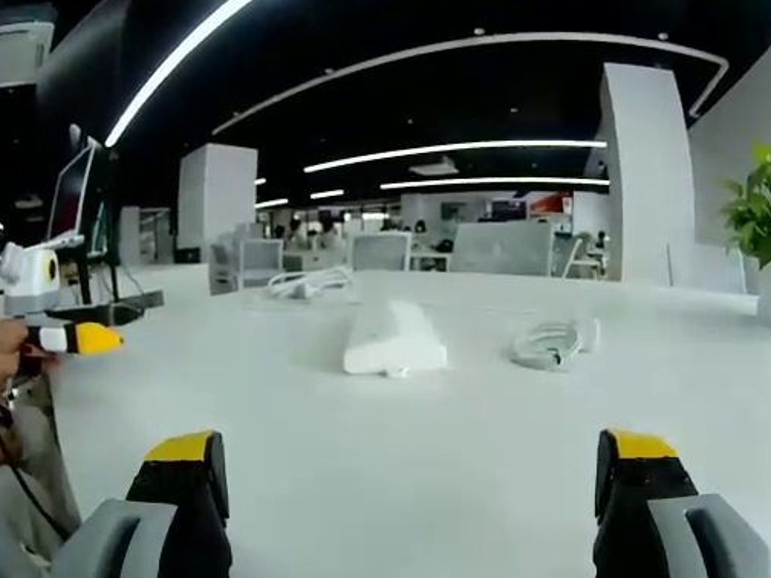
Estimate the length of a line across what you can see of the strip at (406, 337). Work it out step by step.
True size ≈ 9.1 cm
Edge pixels: (349, 337), (439, 337)
Size in pixels = 439 − 349 = 90 px
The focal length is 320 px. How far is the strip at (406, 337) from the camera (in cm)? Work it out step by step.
Depth = focal length × true size / size in pixels = 320 × 9.1 / 90 = 32.4 cm
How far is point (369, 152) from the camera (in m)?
4.62
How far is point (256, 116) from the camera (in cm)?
357.2
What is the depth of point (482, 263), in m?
1.39
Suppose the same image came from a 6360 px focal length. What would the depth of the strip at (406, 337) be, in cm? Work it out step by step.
Depth = focal length × true size / size in pixels = 6360 × 9.1 / 90 = 643.1 cm
